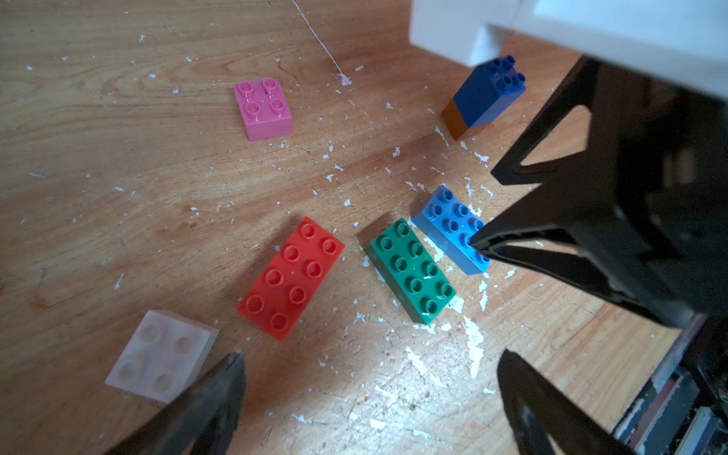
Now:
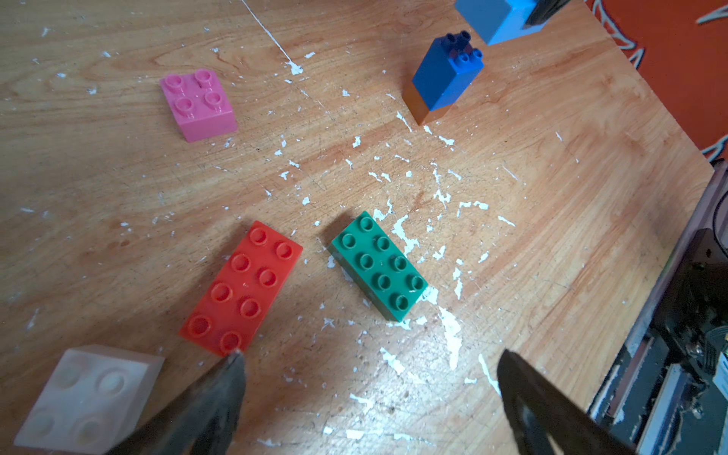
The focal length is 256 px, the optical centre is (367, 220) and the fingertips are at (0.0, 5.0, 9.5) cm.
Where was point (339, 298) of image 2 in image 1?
[371, 296]
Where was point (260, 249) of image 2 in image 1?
[309, 243]
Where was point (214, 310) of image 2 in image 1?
[267, 292]
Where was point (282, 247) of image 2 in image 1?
[328, 242]
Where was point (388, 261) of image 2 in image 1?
[421, 266]
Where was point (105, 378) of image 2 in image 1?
[176, 339]
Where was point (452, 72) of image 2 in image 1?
[495, 94]
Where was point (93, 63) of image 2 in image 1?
[177, 66]
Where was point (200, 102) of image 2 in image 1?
[265, 107]
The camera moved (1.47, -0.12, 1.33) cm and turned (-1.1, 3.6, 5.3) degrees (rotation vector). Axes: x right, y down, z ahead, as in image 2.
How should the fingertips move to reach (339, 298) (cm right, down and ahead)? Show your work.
Match in image 1: (371, 296)
Lens distortion: small
Without the rotation = (371, 296) rotated by (1.1, -3.6, -5.3) degrees = (362, 291)
Disparity in x = 362 - 339 = 23 px
Pixels from centre = 362 - 367 = -5 px
Depth = (focal length * move right - pixels from centre * move ahead) / disparity = (256 * 1.47 - (-5) * 1.33) / 23 = (376.32 - (-6.65)) / 23 = 382.97 / 23 = 16.7 cm
Right of the camera: about -1.8 cm
Down from the camera: about 4.8 cm
From the fingertips = (right, down, depth) - fingertips = (-1.8, 4.8, 16.7) - (0.0, 5.0, 9.5) = (-1.8, -0.2, 7.2) cm
Would closing now pinch that exact spot? no
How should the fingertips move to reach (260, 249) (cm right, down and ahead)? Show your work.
Match in image 1: (309, 243)
Lens distortion: small
Without the rotation = (309, 243) rotated by (1.1, -3.6, -5.3) degrees = (294, 244)
Disparity in x = 294 - 260 = 34 px
Pixels from centre = 294 - 367 = -73 px
Depth = (focal length * move right - pixels from centre * move ahead) / disparity = (256 * 1.47 - (-73) * 1.33) / 34 = (376.32 - (-97.09)) / 34 = 473.41 / 34 = 13.9 cm
Right of the camera = (x - centre x) * depth / focal length = (260 - 367) * 13.9 / 256 = -5.8 cm
Down from the camera = (y - centre y) * depth / focal length = (249 - 220) * 13.9 / 256 = 1.6 cm
From the fingertips = (right, down, depth) - fingertips = (-5.8, 1.6, 13.9) - (0.0, 5.0, 9.5) = (-5.8, -3.4, 4.4) cm
Would closing now pinch that exact spot? no
